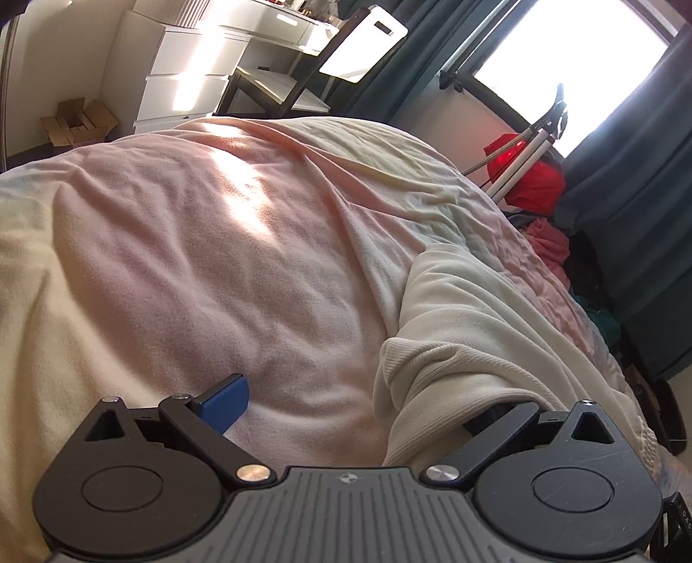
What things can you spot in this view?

Bed, pastel bedspread, white cloth, gripper, chair, desk, drawers, cardboard box, curtains, window, red fabric

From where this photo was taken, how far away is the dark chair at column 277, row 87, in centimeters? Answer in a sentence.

The estimated depth of the dark chair at column 277, row 87 from the camera is 118.4 cm.

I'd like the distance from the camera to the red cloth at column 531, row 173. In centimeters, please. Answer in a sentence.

In this image, the depth of the red cloth at column 531, row 173 is roughly 113.1 cm.

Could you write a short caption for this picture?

A black gripper reaches over a pastel bedspread with a bunched-up white cloth between its fingers.

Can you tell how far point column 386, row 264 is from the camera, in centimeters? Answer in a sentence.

Looking through the camera, point column 386, row 264 is about 27.7 cm away.

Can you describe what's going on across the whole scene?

A camera looks past a black gripper onto a bed in a sunlit bedroom, where a white cloth lies folded over on soft pastel bedding. Behind the bed are a white desk with drawers, a chair and a small open cardboard box. Dark curtains frame a bright window on the right, with red fabric heaped below it.

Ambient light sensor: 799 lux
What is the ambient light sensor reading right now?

799 lux

